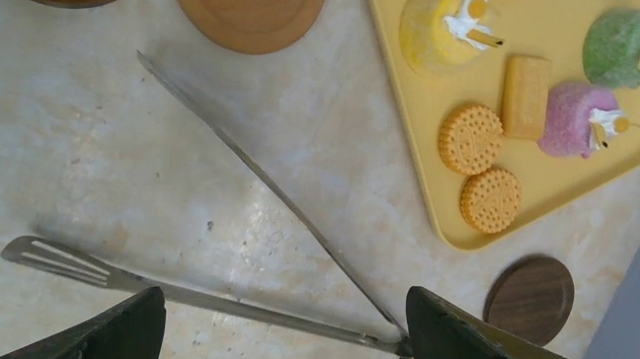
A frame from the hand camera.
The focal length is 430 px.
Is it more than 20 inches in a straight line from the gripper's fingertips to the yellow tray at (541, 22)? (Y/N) N
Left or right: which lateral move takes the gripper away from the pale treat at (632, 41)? left
